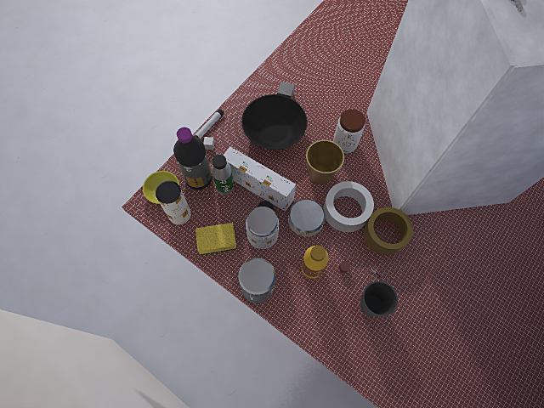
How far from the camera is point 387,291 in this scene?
85.9 cm

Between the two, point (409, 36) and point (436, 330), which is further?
point (436, 330)

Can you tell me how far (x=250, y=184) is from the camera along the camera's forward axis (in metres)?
0.967

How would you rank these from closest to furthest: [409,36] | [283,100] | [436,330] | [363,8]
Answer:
1. [409,36]
2. [436,330]
3. [283,100]
4. [363,8]

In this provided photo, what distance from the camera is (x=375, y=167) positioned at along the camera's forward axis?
3.398ft

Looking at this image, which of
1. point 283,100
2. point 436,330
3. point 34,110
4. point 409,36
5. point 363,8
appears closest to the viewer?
point 409,36

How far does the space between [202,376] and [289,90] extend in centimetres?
99.4

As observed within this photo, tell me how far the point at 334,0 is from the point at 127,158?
3.394 feet

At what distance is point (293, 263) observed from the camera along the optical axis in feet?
3.066

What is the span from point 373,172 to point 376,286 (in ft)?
0.995

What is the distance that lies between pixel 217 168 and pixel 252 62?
1.228 meters

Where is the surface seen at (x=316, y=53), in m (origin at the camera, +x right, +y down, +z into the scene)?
(0.128, -0.430, 1.179)

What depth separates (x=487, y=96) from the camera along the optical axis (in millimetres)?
572

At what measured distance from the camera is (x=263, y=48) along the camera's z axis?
1999 millimetres

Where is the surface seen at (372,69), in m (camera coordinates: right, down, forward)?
(0.284, -0.380, 1.159)

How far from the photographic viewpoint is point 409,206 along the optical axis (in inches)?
36.54

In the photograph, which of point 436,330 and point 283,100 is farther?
point 283,100

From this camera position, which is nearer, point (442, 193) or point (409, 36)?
point (409, 36)

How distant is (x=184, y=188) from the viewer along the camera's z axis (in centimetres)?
100.6

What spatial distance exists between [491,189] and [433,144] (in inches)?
10.23

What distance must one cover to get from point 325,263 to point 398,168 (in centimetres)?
27.7

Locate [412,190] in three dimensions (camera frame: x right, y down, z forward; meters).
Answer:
(0.295, -0.028, 0.862)

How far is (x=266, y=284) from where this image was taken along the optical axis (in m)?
0.805
